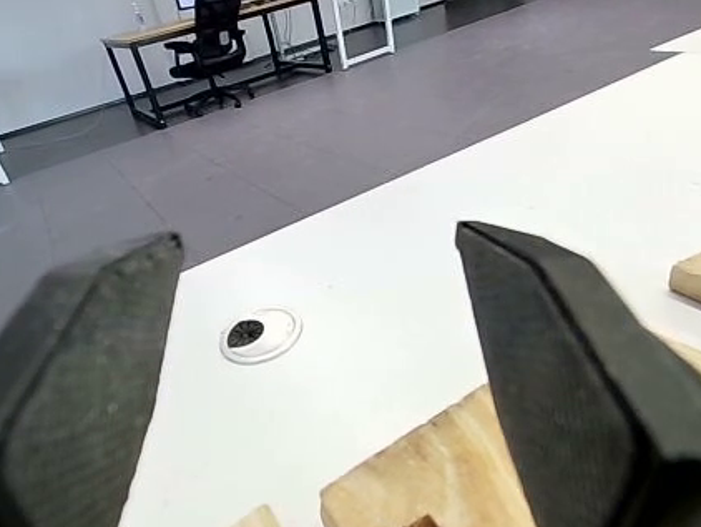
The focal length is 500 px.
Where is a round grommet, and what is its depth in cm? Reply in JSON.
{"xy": [261, 336], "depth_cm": 37.2}
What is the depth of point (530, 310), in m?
0.07
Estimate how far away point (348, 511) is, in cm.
20.8
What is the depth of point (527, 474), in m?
0.07
